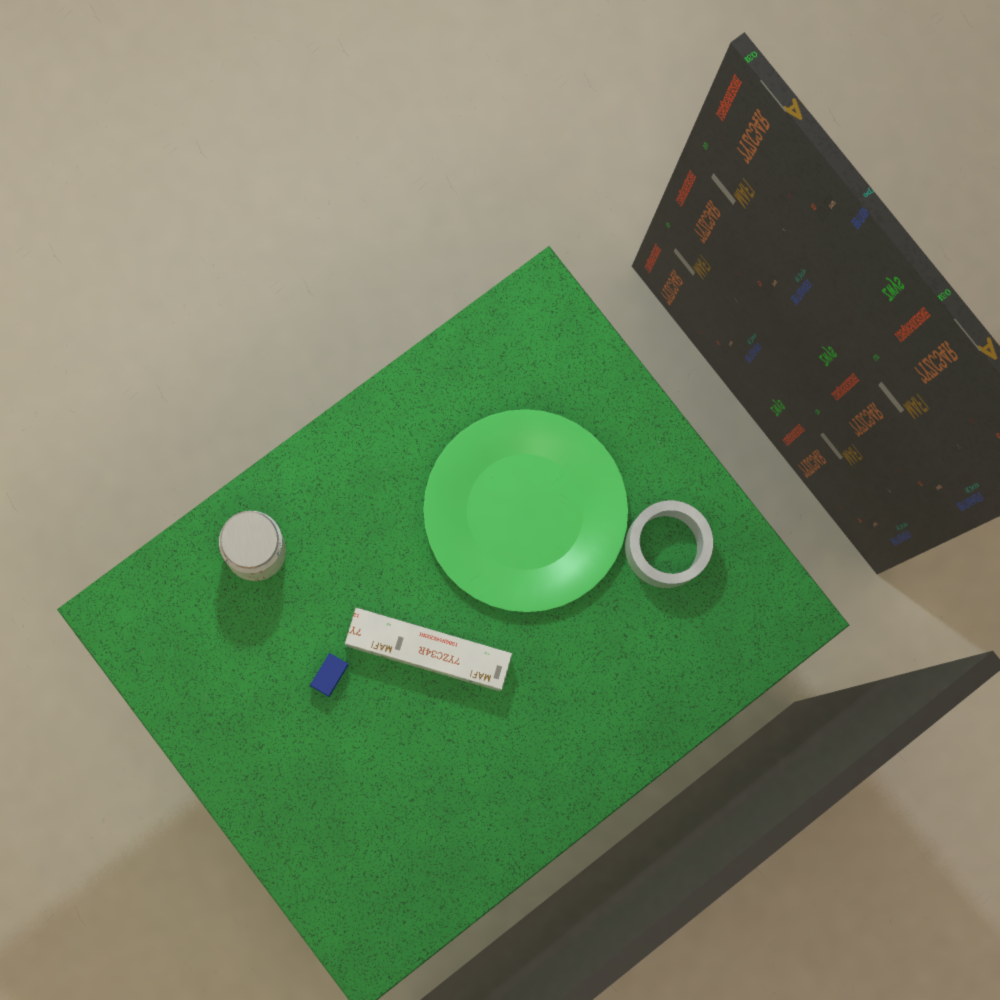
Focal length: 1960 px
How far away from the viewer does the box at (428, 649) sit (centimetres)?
About 230 centimeters from the camera.
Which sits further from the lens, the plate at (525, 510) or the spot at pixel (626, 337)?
The spot at pixel (626, 337), by depth.
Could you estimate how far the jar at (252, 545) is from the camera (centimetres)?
Approximately 224 centimeters.
